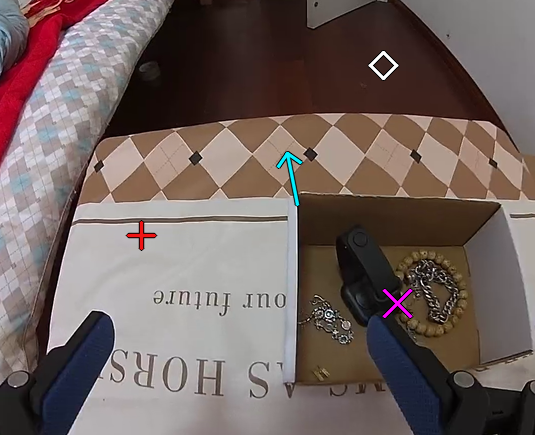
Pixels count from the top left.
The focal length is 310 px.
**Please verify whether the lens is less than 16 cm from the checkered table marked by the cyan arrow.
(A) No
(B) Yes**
(A)

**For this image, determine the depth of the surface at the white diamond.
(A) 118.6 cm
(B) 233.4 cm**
(A)

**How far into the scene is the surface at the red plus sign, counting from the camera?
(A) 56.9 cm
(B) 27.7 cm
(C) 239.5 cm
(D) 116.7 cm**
(B)

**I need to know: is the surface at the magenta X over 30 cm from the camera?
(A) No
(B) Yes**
(A)

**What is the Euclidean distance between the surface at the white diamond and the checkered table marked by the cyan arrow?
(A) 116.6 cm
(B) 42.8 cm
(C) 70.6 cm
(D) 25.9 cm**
(A)

